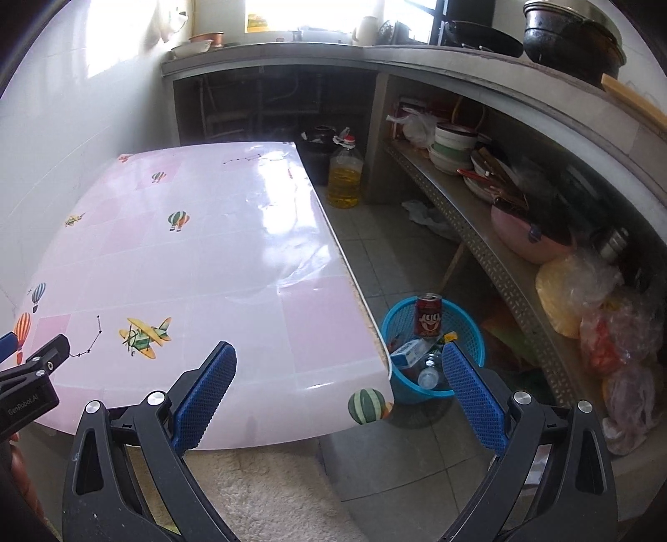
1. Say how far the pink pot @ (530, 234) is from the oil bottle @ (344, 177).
85.8 centimeters
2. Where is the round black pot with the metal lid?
on the countertop
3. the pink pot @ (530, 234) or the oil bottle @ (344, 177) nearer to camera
the pink pot
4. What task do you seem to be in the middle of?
possibly tidying up or handling trash
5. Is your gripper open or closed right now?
open
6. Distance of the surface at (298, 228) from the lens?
30.9 centimeters
